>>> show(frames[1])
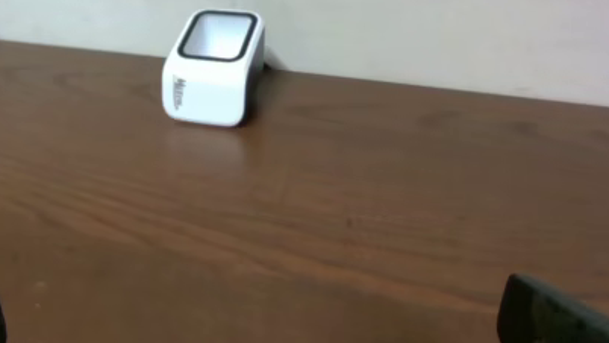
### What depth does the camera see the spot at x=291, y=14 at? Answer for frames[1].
22.8 inches

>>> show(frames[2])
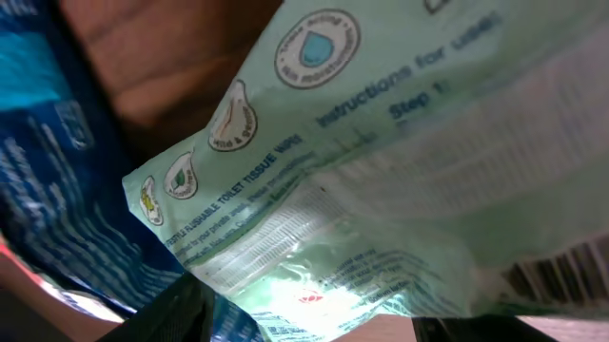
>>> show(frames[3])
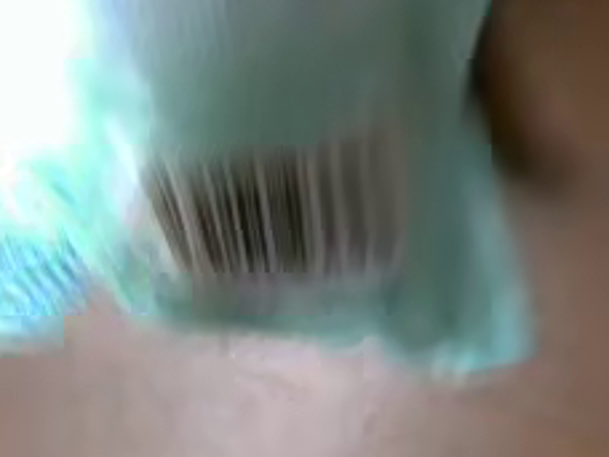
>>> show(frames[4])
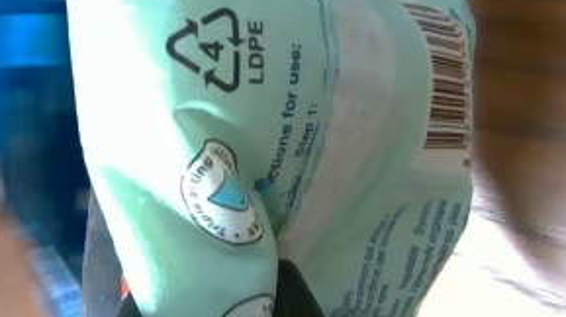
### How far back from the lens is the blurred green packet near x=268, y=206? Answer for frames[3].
3.5 inches

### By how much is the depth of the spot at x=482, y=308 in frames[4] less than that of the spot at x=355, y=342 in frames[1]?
4.9 inches

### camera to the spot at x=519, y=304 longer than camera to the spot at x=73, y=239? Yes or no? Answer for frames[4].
No

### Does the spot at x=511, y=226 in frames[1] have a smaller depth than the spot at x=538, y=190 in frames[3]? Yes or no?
No

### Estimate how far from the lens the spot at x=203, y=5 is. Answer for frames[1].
23.4 inches

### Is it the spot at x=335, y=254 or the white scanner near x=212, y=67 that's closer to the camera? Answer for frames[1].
The spot at x=335, y=254

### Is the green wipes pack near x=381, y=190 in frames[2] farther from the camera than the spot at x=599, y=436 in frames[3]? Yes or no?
No

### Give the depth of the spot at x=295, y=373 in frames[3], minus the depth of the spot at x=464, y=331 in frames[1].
-6.9 inches

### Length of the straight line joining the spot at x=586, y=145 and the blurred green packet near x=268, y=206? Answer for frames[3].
1.7 inches

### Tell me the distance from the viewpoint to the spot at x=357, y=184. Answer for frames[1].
16.8 inches

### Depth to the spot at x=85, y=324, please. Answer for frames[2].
11.5 inches

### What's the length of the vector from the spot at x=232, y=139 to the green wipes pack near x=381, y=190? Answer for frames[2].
1.2 inches

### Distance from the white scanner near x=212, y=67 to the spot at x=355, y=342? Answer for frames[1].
11.3 inches

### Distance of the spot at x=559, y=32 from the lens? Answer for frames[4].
5.4 inches

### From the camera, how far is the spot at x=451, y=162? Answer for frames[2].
2.1 inches

